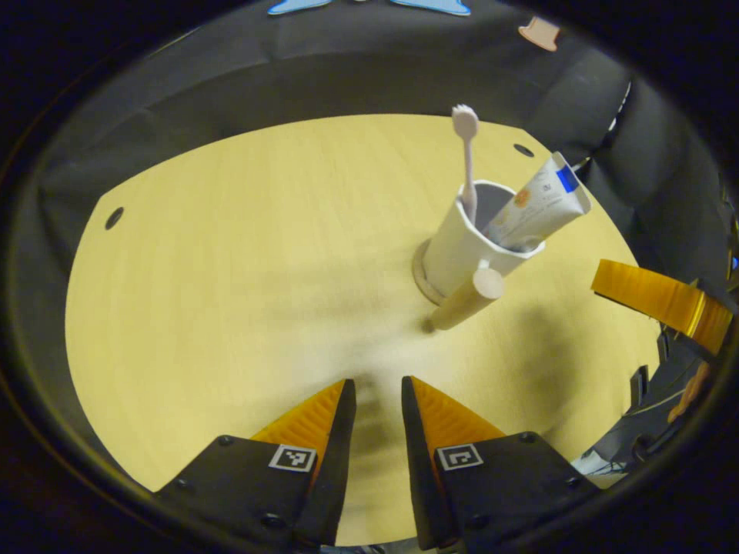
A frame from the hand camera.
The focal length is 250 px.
Estimate the distance from the camera to pixel 412,148. (Unit: meters)
0.35 m.
dist pixel 412,148 to pixel 288,118 (meters)?
0.26 m.
Depth estimate for pixel 329,161, please. (Unit: meters)
0.32 m.
Relative to the camera, is pixel 322,168 nearer than pixel 319,318?
Nope.
